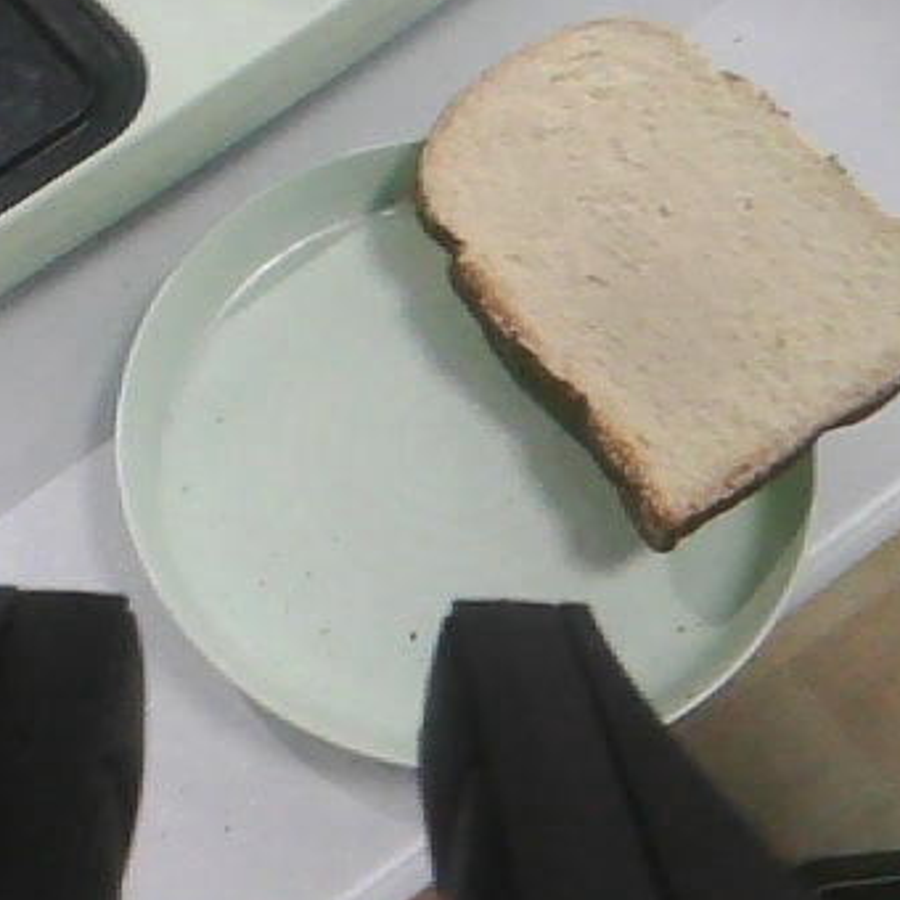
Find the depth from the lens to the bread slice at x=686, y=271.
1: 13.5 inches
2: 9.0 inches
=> 1
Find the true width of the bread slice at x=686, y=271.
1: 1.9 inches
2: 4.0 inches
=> 2
